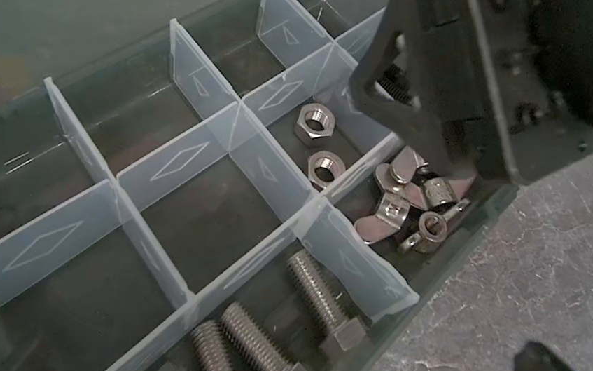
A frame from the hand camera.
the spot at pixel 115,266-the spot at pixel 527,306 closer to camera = the spot at pixel 115,266
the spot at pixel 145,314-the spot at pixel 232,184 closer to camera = the spot at pixel 145,314
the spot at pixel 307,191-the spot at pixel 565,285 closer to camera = the spot at pixel 307,191
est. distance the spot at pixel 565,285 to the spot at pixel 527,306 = 0.032m
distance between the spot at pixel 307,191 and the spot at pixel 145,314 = 0.100m
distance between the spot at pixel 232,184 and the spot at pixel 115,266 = 0.077m
